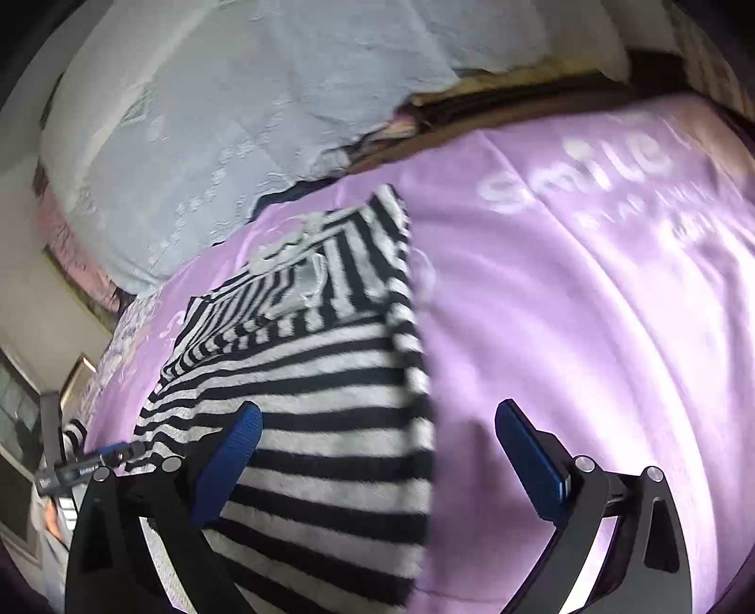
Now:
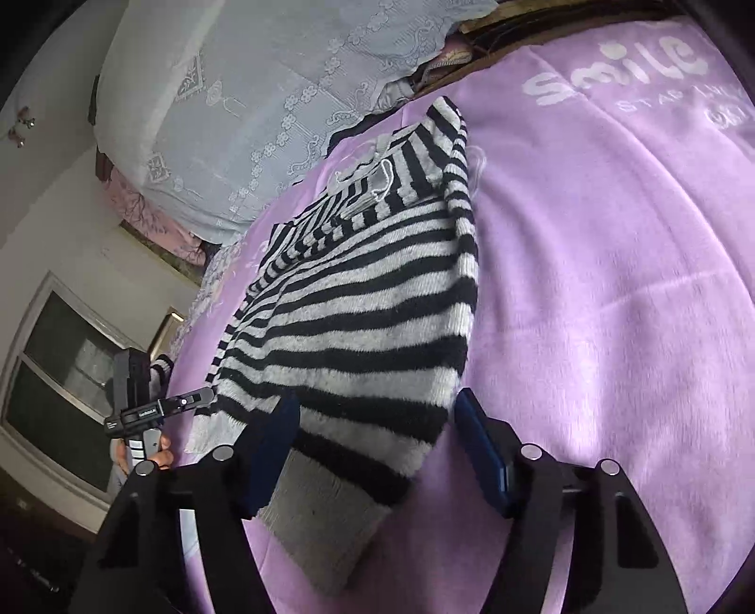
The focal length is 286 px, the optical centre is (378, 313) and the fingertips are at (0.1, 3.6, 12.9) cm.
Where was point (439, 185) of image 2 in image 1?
[379, 304]
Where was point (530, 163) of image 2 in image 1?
[484, 283]
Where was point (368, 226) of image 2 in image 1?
[297, 337]
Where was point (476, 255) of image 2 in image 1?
[431, 420]
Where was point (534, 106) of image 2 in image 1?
[489, 211]
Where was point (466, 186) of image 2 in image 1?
[412, 309]
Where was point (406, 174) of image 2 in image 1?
[341, 277]
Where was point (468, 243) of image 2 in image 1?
[422, 404]
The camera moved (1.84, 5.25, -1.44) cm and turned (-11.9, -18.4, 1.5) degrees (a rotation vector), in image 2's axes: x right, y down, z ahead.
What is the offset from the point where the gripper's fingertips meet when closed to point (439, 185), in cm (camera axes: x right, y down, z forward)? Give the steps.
Match in image 1: (379, 304)
Lens distortion: too large to triangulate
Depth ≈ 21.6 cm
Right of the camera ≈ 5.0 cm
Down from the camera ≈ -10.5 cm
From the fingertips = (right, down, depth) − fingertips = (5.0, -10.5, 21.6) − (0.1, 3.6, 12.9) = (4.9, -14.1, 8.7) cm
Between the fingers? no
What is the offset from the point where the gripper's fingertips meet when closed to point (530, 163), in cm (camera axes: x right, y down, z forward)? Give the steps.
Match in image 1: (484, 283)
Lens distortion: too large to triangulate
Depth ≈ 16.0 cm
Right of the camera ≈ 10.7 cm
Down from the camera ≈ -10.5 cm
From the fingertips = (right, down, depth) − fingertips = (10.7, -10.5, 16.0) − (0.1, 3.6, 12.9) = (10.6, -14.1, 3.1) cm
Between the fingers? no
